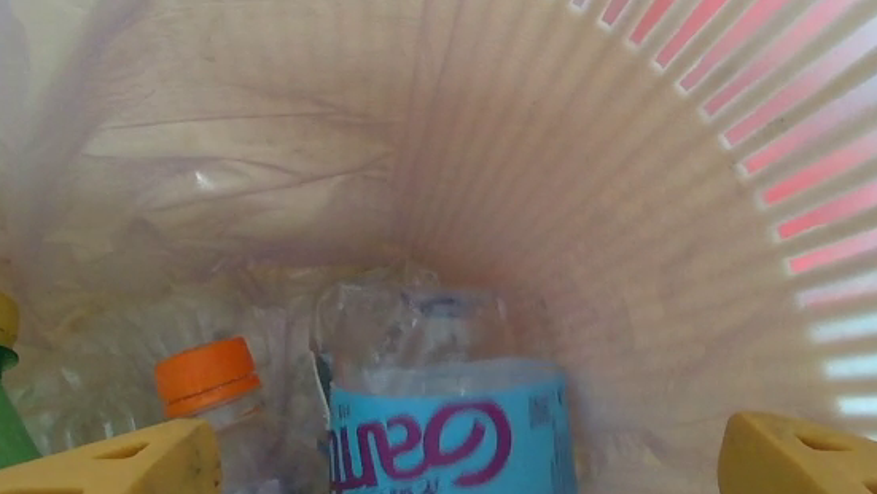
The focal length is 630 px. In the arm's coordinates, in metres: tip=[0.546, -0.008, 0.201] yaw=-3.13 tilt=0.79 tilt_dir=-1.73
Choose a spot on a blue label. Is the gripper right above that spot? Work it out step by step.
Blue label: pixel (425, 469)
Where the gripper would land: (420, 441)
Error right in the image: about 0.001 m
Error up in the image: about -0.007 m
Image right, in the arm's axes = (cos(yaw), sin(yaw)) = (cos(-3.13), sin(-3.13)) = (-1.000, -0.012)
Image up, in the arm's axes = (-sin(yaw), cos(yaw)) = (0.012, -1.000)
Move = error right * image right + error up * image up = 0.001 * (-1.000, -0.012) + (-0.007) * (0.012, -1.000) = (-0.001, 0.007) m
New position = tip + move = (0.546, -0.008) + (-0.001, 0.007) = (0.545, -0.001) m
Length of the move = sqrt((-0.001)^2 + 0.007^2) = 0.007 m
Lined up (within 0.02 m)? 0.007 < 0.02, so yes
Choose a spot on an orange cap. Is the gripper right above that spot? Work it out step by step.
Orange cap: pixel (202, 376)
Where the gripper would land: (420, 441)
Error right in the image: about -0.066 m
Error up in the image: about 0.019 m
Image right, in the arm's axes = (cos(yaw), sin(yaw)) = (cos(-3.13), sin(-3.13)) = (-1.000, -0.012)
Image up, in the arm's axes = (-sin(yaw), cos(yaw)) = (0.012, -1.000)
Move = error right * image right + error up * image up = -0.066 * (-1.000, -0.012) + 0.019 * (0.012, -1.000) = (0.066, -0.018) m
New position = tip + move = (0.546, -0.008) + (0.066, -0.018) = (0.612, -0.026) m
Length of the move = sqrt(0.066^2 + (-0.018)^2) = 0.068 m
Lined up (within 0.02 m)? 0.068 >= 0.02, so no
